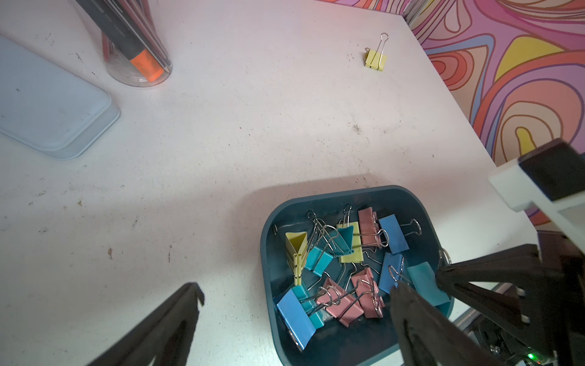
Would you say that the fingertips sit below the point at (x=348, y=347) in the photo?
No
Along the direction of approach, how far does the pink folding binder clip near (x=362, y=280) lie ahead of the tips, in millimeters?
113mm
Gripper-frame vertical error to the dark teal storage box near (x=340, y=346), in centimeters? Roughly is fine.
17cm down
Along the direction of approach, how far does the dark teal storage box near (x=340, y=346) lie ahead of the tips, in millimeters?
63mm
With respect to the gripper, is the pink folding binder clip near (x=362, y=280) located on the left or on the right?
Right
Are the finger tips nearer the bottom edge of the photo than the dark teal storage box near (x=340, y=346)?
No
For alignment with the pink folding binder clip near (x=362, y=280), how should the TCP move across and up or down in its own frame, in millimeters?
86mm to the right and 132mm down
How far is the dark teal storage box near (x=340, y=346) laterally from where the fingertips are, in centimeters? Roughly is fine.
5cm to the right
